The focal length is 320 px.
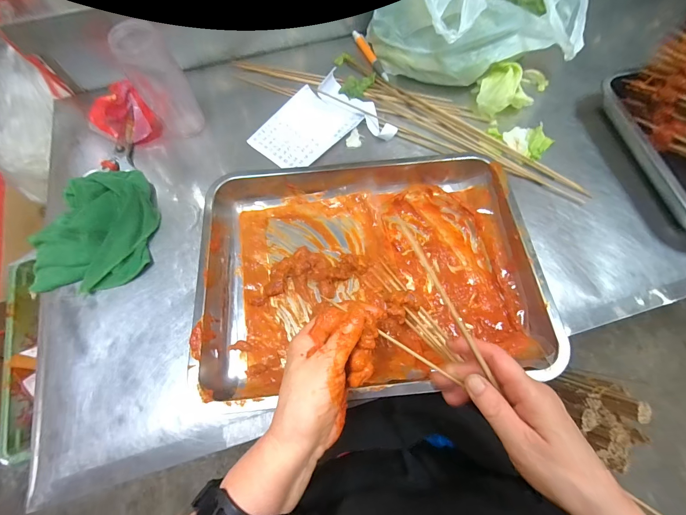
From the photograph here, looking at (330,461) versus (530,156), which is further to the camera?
(530,156)

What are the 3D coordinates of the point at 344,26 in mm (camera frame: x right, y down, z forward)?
(2, -431, 600)

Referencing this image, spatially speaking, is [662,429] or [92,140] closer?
[92,140]

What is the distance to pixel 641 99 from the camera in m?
0.47

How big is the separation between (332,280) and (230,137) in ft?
0.96

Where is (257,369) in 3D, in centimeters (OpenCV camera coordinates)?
(-9.7, 12.7, 36.3)

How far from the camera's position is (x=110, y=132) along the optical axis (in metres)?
0.49

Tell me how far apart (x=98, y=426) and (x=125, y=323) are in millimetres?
114

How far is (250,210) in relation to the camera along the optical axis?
45.1cm

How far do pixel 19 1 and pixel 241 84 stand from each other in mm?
302

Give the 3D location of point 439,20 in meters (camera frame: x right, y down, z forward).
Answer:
(0.126, -0.309, 0.420)

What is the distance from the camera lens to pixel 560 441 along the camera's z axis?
21.7cm

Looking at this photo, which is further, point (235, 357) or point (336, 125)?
point (336, 125)

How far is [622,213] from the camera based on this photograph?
452 millimetres

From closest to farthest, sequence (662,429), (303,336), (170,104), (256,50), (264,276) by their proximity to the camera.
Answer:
(303,336) → (264,276) → (170,104) → (256,50) → (662,429)

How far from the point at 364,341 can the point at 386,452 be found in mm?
132

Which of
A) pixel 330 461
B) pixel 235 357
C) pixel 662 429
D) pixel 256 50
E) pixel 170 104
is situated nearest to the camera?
pixel 330 461

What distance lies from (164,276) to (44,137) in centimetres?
37.5

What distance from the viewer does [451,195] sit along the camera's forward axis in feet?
1.44

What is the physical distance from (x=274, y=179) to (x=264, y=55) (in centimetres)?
29.1

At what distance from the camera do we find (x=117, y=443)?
345 mm

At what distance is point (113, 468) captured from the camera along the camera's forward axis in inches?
13.40

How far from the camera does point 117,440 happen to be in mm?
346
